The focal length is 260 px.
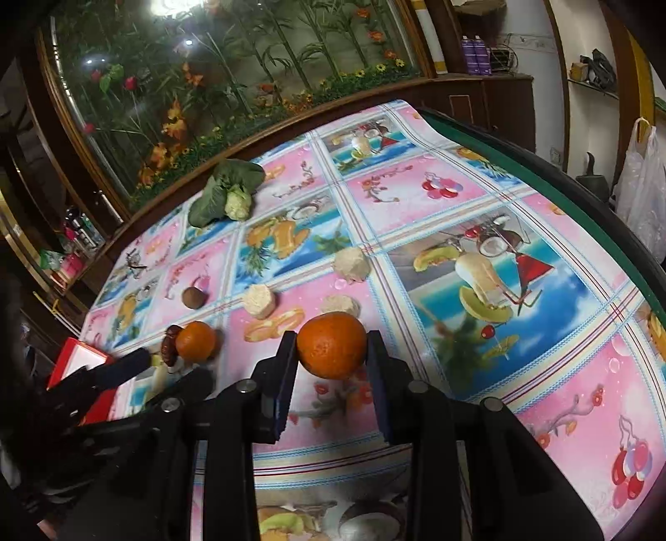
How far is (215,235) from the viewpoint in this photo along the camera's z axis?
33.7 centimetres

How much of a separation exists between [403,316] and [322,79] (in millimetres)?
1182

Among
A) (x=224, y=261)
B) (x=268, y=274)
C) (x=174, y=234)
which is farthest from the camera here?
(x=174, y=234)

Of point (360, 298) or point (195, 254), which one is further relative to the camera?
point (195, 254)

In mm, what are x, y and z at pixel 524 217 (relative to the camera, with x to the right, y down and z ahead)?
(160, -47, 163)

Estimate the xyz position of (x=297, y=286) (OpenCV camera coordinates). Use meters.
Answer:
(-0.026, 0.010, 0.202)

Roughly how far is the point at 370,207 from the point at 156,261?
14.81 inches

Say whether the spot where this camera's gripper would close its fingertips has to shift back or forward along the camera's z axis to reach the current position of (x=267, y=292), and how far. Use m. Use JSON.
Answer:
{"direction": "forward", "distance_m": 0.057}

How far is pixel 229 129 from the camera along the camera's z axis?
0.99m

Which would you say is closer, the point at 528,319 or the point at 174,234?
the point at 528,319

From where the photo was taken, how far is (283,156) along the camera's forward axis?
0.39m

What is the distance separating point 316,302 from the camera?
7.25 inches

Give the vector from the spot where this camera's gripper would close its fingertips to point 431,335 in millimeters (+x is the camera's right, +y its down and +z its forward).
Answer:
(57, -2, 6)

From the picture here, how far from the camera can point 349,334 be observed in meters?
0.11

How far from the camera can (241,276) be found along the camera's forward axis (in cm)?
24.0

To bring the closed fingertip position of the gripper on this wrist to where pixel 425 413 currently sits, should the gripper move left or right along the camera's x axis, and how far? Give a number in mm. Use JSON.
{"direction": "right", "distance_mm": 26}

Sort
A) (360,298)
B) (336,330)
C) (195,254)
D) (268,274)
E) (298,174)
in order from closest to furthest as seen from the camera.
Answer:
1. (336,330)
2. (360,298)
3. (268,274)
4. (195,254)
5. (298,174)

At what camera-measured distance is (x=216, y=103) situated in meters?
0.89

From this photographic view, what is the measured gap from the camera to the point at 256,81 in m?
0.87

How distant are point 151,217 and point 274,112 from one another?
0.82m

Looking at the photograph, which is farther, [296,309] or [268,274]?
[268,274]

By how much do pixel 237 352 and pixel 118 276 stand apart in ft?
1.55

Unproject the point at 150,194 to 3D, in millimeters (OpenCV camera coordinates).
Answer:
(-940, -420, 1054)

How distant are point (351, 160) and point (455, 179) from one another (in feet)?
0.53

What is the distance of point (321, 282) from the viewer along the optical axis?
0.20 metres

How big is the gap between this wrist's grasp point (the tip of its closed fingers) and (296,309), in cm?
6.3

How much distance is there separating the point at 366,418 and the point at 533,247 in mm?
161
